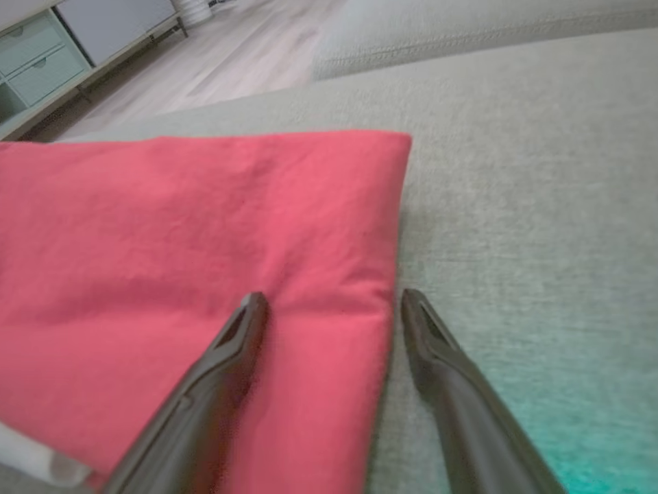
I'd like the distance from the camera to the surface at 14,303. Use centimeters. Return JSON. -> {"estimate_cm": 11.3}
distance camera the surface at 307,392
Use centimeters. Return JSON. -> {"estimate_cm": 8.0}
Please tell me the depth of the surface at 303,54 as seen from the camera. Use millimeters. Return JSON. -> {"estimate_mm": 1556}
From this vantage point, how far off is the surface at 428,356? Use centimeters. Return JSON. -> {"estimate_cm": 7.8}
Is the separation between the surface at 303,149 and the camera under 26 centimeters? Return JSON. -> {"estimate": true}
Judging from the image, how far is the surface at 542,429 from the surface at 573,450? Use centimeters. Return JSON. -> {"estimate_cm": 0.7}
